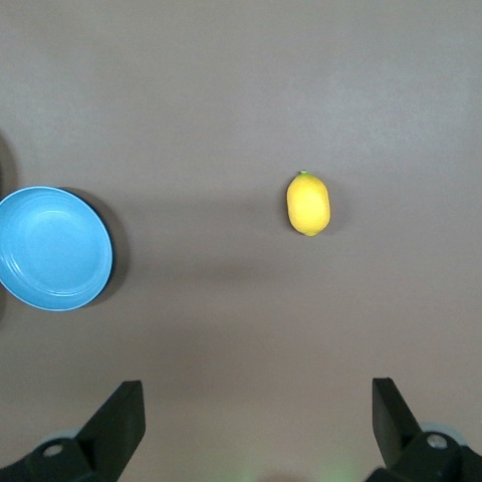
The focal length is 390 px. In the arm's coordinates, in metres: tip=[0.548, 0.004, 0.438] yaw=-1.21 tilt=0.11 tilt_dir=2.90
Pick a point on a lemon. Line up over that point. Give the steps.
Lemon: at (307, 196)
Where the gripper would land: (291, 226)
Gap right in the picture: about 0.022 m
Gap up in the picture: about 0.045 m
Picture right, in the arm's axes = (cos(yaw), sin(yaw)) = (cos(-1.21), sin(-1.21)) = (0.353, -0.936)
Picture up, in the arm's axes = (-sin(yaw), cos(yaw)) = (0.936, 0.353)
Move = gap right * picture right + gap up * picture up = 0.022 * (0.353, -0.936) + 0.045 * (0.936, 0.353) = (0.050, -0.005) m
Target = tip + move = (0.548, 0.004) + (0.050, -0.005) = (0.598, -0.001) m
Length of the move = sqrt(0.050^2 + (-0.005)^2) = 0.050 m
Lined up already (within 0.02 m)? 0.050 >= 0.02, so no
